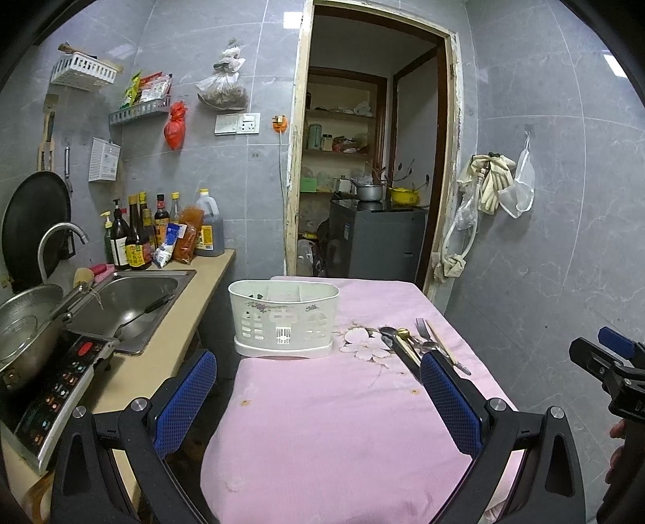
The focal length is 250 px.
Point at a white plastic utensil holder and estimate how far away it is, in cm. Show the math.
Pixel: (283, 320)
Opposite edges: (233, 318), (336, 318)
Apparent span = 336 - 233 = 103 px
Physical span ≈ 17.8 cm
Depth = focal length * physical span / apparent span = 250 * 17.8 / 103 = 43.2 cm
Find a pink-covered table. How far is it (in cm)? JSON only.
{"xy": [322, 423], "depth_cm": 30.9}
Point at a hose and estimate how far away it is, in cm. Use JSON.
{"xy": [472, 231], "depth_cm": 93.3}
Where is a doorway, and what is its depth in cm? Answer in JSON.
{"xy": [371, 161], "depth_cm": 204.5}
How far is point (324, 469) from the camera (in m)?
0.239
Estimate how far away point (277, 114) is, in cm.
76.3
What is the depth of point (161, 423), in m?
0.058
